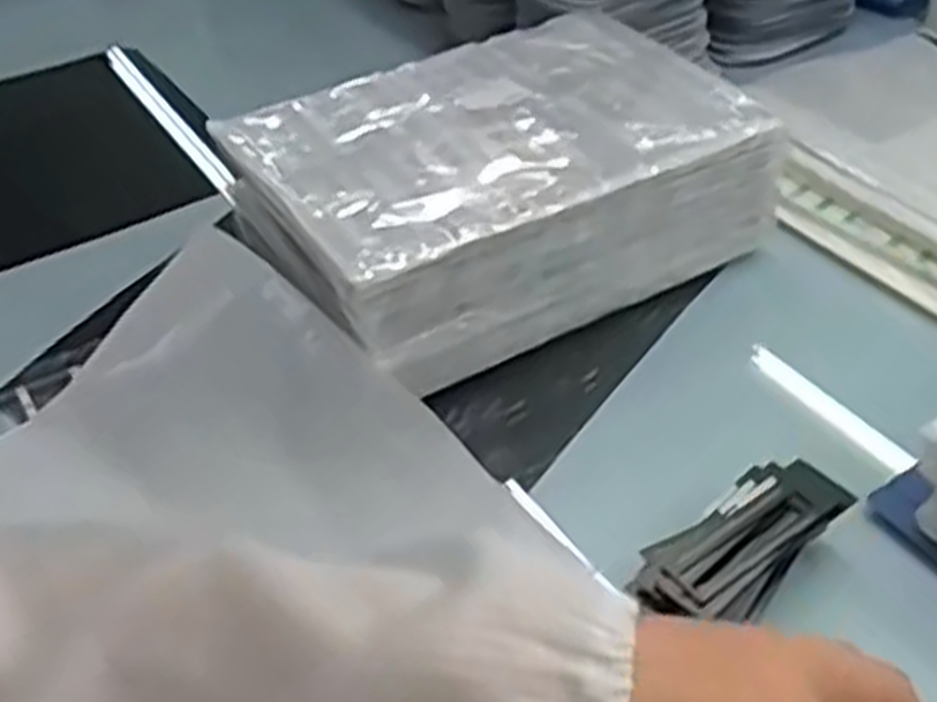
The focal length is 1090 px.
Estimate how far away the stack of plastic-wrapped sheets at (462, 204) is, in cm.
63.7
